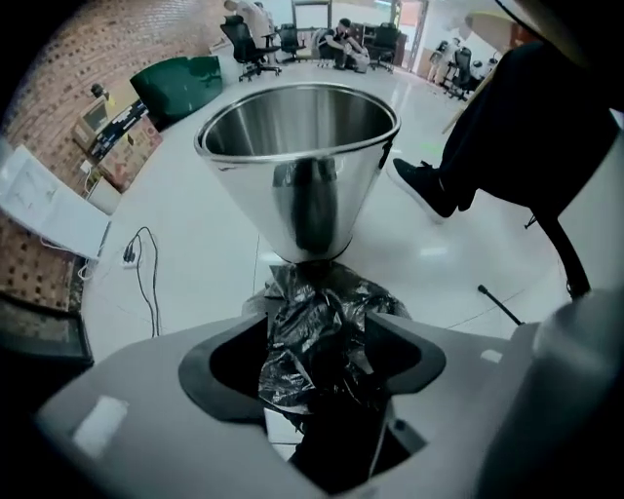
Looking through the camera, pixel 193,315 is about 320 mm away.
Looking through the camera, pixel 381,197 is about 449 mm away.
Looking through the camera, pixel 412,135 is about 624 mm away.
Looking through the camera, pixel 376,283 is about 350 mm away.
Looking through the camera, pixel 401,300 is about 330 mm away.
